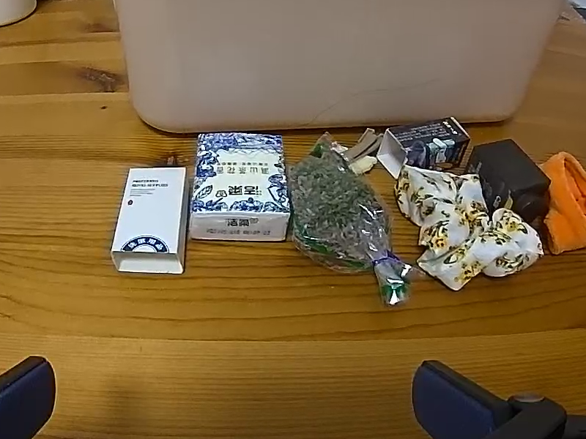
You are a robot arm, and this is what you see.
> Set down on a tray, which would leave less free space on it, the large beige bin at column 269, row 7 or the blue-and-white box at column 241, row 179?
the large beige bin
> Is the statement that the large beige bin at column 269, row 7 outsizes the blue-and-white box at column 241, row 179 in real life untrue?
no
